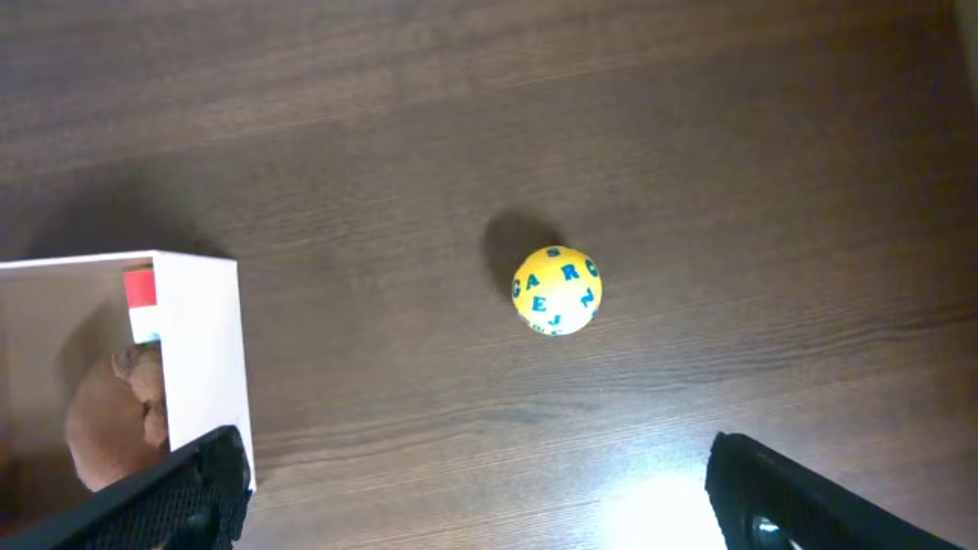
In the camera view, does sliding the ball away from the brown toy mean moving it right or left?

right

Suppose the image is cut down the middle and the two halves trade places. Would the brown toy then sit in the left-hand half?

no

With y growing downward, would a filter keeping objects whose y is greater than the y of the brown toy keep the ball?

no

